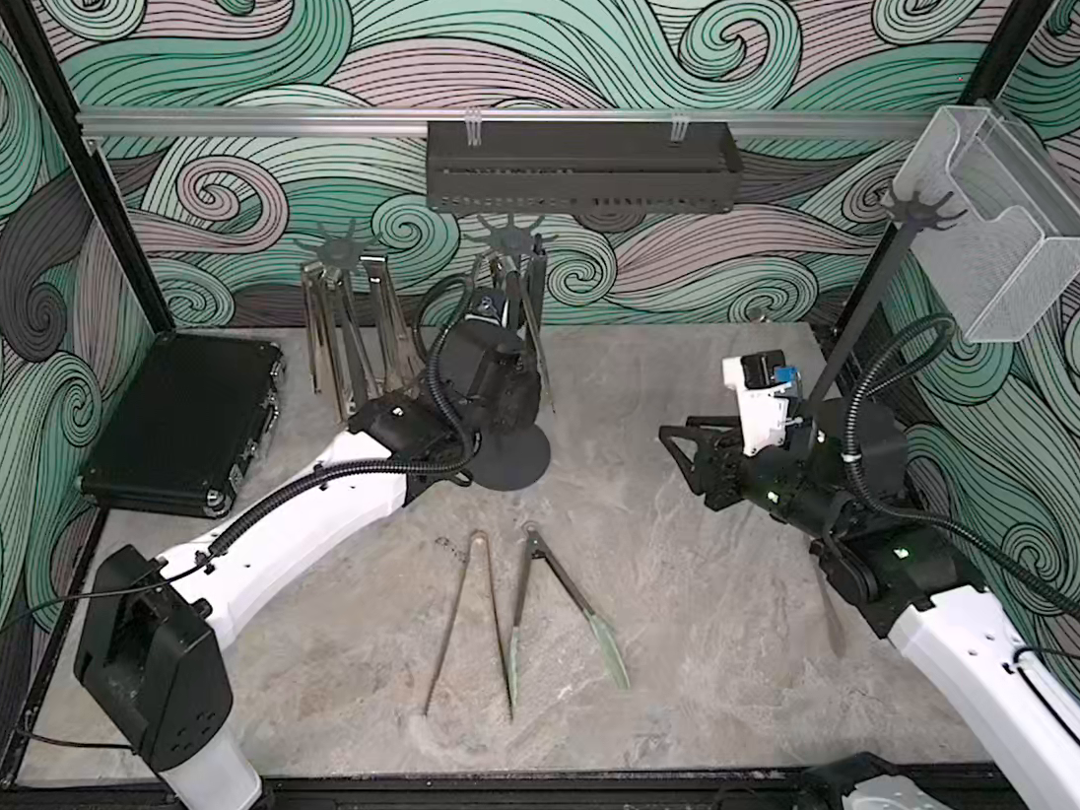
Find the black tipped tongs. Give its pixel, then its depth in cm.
(536, 261), 78.2 cm
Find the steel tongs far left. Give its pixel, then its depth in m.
(322, 279), 0.732 m
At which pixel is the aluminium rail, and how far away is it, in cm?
(97, 126), 96.5 cm
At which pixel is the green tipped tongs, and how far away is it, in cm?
(533, 544), 96.4 cm
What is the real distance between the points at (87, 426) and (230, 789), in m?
0.630
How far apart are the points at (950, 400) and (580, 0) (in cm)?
74.9
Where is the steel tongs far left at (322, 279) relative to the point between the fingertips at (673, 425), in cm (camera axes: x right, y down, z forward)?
-36.3, -15.0, -1.5
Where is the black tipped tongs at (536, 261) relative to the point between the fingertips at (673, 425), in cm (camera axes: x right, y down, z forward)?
-14.0, -17.7, 3.6
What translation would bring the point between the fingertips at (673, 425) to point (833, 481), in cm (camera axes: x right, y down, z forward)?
7.8, 3.6, -17.8
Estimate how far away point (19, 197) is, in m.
0.895
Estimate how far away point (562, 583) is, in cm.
93.3
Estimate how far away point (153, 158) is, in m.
1.034
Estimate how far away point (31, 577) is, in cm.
91.2
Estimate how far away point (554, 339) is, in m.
1.213
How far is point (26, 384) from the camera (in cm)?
90.4
